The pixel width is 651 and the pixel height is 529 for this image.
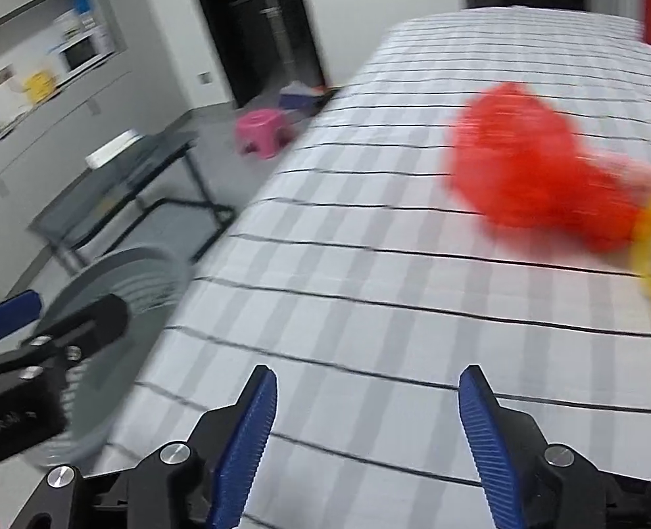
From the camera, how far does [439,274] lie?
0.249 meters

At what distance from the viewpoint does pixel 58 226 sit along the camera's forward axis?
133.2cm

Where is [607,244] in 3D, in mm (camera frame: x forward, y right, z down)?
(210, 177, -15)

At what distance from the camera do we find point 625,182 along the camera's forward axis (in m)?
0.235

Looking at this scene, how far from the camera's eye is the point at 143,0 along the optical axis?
234.5 cm

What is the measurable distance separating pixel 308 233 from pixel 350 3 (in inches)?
89.41

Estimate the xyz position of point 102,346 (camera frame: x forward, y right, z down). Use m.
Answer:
(0.136, -0.086, 0.030)

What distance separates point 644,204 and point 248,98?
3.128 meters

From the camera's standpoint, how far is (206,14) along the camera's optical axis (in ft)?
7.794

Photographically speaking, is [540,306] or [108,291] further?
[108,291]

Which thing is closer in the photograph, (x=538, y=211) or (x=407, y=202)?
(x=538, y=211)

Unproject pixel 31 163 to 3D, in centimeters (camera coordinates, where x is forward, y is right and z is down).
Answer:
(190.9, -178.8, -61.9)

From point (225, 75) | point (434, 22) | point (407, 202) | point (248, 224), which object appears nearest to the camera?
point (407, 202)

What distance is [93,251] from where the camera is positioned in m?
1.971

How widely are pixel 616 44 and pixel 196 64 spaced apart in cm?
290.7

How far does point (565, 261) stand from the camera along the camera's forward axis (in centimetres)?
22.7

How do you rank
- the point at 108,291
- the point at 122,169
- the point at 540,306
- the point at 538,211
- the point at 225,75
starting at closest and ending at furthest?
the point at 540,306 < the point at 538,211 < the point at 108,291 < the point at 122,169 < the point at 225,75

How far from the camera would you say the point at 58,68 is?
198.3 cm

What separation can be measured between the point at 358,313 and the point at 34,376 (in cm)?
18.6

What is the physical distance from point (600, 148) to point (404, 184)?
7.61 inches

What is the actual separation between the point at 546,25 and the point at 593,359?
30.29 inches

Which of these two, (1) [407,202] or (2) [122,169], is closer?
(1) [407,202]

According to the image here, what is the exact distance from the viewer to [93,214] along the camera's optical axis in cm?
128.0
